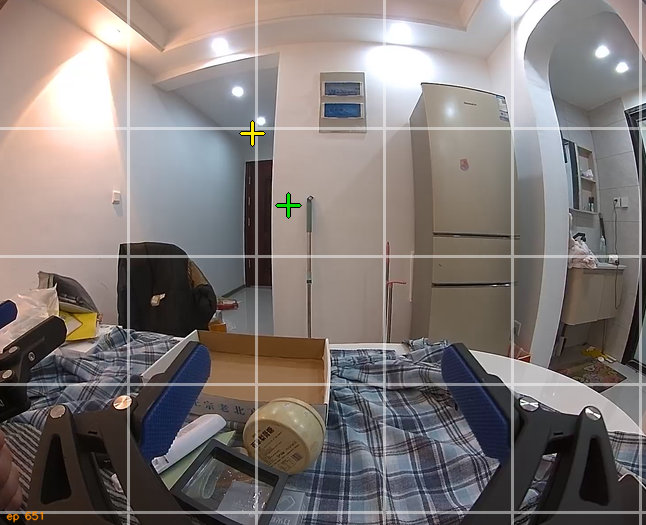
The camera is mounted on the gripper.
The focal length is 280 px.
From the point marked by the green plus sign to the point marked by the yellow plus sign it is 272.7 centimetres.
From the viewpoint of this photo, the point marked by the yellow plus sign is 382.3 centimetres away.
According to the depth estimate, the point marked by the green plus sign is 180.1 centimetres from the camera.
